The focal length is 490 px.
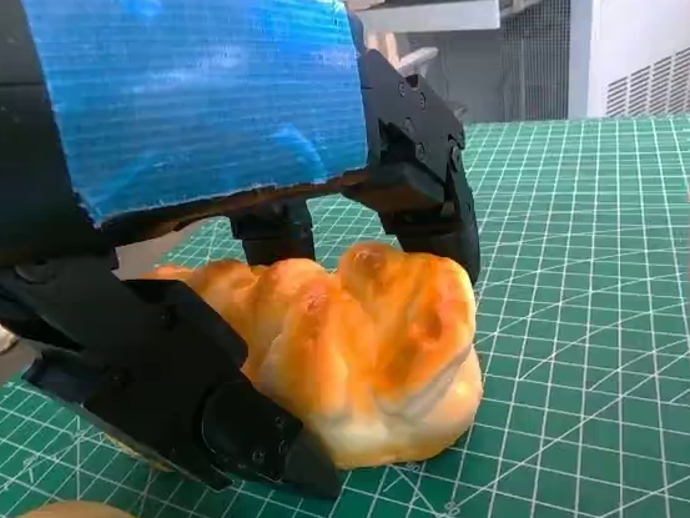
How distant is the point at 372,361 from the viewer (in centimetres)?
12.5

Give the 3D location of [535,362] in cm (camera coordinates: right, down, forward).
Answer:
(6.1, 3.3, 15.4)

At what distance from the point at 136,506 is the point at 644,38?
1580mm

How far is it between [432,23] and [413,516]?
115.7 centimetres

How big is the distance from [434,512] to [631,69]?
1.524 meters

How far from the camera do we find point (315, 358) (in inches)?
4.79

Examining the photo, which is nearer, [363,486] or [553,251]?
[363,486]

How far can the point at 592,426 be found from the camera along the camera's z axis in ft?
0.428

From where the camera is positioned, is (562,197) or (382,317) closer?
(382,317)

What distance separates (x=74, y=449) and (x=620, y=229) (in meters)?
0.225

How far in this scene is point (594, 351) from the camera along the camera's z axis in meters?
0.152

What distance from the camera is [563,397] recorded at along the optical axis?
140 mm

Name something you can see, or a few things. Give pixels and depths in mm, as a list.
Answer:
- bread roll (361,336): 128 mm

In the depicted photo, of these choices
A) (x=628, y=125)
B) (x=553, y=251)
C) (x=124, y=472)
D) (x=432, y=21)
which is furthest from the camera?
(x=432, y=21)

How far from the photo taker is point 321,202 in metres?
0.287

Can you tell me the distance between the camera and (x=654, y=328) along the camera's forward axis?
154 millimetres

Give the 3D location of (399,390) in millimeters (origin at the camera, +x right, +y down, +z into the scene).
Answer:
(13, 32, 119)

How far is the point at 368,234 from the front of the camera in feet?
0.805
